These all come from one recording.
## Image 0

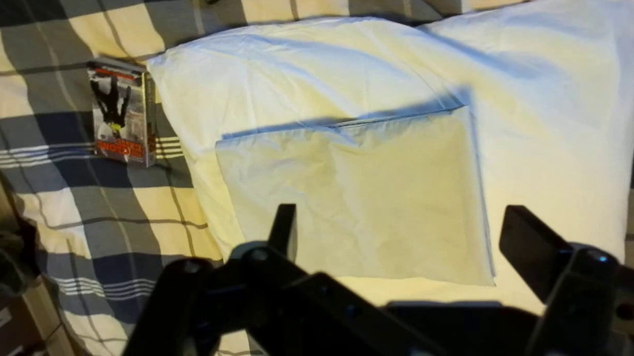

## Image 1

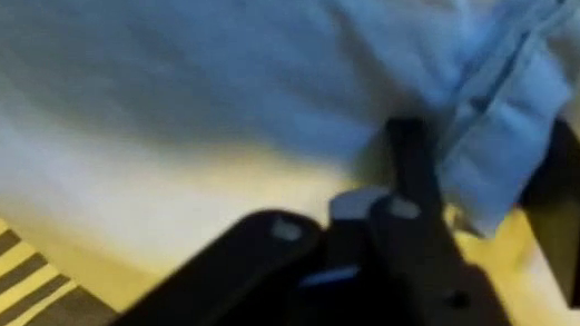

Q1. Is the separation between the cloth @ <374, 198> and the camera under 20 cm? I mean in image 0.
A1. Nope.

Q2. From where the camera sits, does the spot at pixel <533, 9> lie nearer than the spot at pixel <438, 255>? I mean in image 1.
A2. Nope.

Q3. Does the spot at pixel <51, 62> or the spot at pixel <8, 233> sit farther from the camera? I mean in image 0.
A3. The spot at pixel <8, 233>.

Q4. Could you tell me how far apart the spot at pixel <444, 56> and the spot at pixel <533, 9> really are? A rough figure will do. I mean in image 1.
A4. 2 cm.

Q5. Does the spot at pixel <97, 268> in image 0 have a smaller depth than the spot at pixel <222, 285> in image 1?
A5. Nope.

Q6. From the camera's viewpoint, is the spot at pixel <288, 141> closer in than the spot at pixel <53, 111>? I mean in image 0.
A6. Yep.

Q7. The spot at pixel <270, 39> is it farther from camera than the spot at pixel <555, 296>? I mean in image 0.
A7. Yep.

